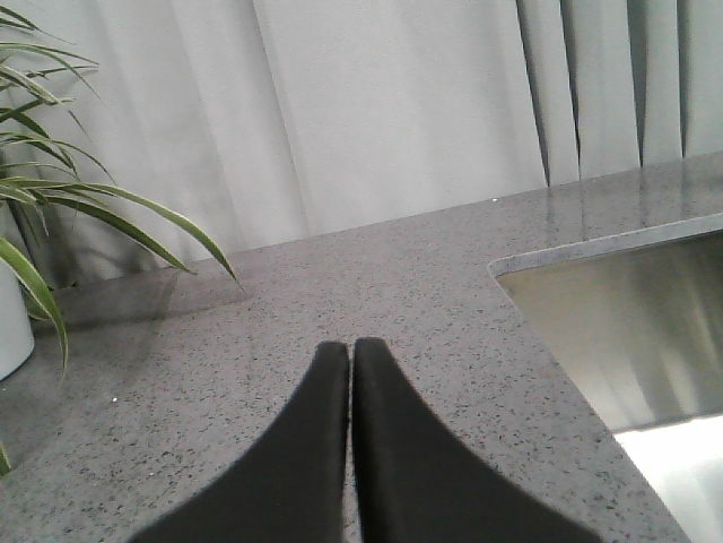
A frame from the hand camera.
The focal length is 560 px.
### Looking at this photo, what's the depth of point (244,419)? Use cm. Return JSON.
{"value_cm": 34.1}

### If you measured from the camera, would point (68,338) or point (550,458) be closer? Return JSON.
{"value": "point (550,458)"}

### How much distance separates the camera from point (609,154)? Use cm. Return JSON.
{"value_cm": 64.0}

### What is the distance between the camera and point (464,365)? Use cm. Return JSON.
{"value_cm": 34.8}

### Could you tell me how far apart point (550,458) and point (68,338) really are? Use cm. Return JSON.
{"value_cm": 43.8}

### what's the real distance point (244,419) to point (662,268)
Use cm. Return JSON.
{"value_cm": 38.4}

### Depth reading at point (662,268)? Use cm. Return JSON.
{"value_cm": 49.5}

